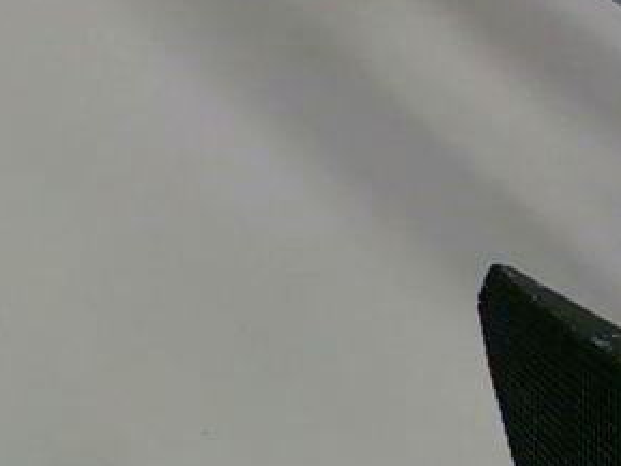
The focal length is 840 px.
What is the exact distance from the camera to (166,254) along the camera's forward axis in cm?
45.1

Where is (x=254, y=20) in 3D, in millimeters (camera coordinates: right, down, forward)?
(-40, -151, 588)

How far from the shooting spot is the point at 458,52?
0.62 m

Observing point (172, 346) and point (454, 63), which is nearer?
point (172, 346)

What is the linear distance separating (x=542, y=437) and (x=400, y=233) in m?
0.38

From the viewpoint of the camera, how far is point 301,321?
0.45 meters

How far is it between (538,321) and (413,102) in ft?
1.51

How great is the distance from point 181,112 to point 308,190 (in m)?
0.09

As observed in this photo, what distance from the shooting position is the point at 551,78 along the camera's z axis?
2.039 feet

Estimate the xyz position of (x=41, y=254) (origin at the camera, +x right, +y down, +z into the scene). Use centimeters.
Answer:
(-14.1, 1.1, 43.2)

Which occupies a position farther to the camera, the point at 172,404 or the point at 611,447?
the point at 172,404

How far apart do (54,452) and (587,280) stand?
1.039 feet

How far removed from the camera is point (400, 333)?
17.93 inches

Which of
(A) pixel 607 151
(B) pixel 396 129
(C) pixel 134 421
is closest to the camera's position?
(C) pixel 134 421

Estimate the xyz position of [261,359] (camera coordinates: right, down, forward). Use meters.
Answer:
(-0.026, 0.063, 0.426)

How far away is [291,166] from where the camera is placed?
0.51 metres

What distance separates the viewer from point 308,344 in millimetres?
438

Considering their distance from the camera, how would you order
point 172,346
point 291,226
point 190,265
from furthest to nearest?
1. point 291,226
2. point 190,265
3. point 172,346

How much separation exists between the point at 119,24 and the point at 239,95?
0.10 metres

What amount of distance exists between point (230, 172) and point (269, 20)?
5.96 inches

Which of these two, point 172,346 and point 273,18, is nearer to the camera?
point 172,346

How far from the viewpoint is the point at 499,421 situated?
43.7cm

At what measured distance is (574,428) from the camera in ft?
0.37
